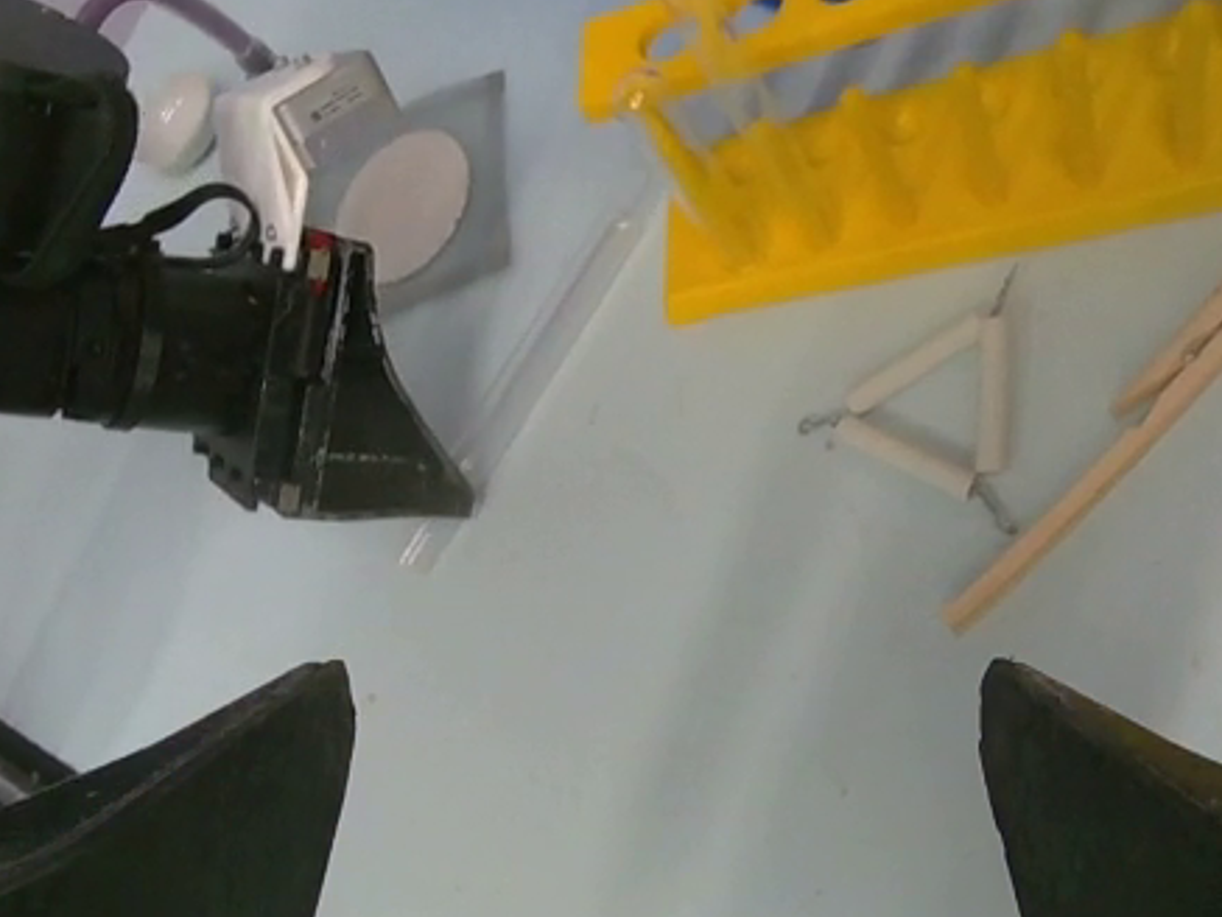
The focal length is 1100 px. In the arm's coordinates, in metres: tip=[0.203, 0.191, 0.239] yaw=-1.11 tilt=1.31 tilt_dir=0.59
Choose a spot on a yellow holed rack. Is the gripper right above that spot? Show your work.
Yellow holed rack: at (1170, 118)
Spot straight below the gripper: (990, 872)
Offset right in the picture: about 0.091 m
Offset up in the picture: about 0.238 m
Picture right, in the arm's axes = (cos(yaw), sin(yaw)) = (cos(-1.11), sin(-1.11)) = (0.445, -0.896)
Picture up, in the arm's axes = (-sin(yaw), cos(yaw)) = (0.896, 0.445)
Move = offset right * picture right + offset up * picture up = 0.091 * (0.445, -0.896) + 0.238 * (0.896, 0.445) = (0.254, 0.024) m
New position = tip + move = (0.203, 0.191) + (0.254, 0.024) = (0.457, 0.215) m
Length of the move = sqrt(0.254^2 + 0.024^2) = 0.255 m
Lined up (within 0.02 m)? 0.255 >= 0.02, so no
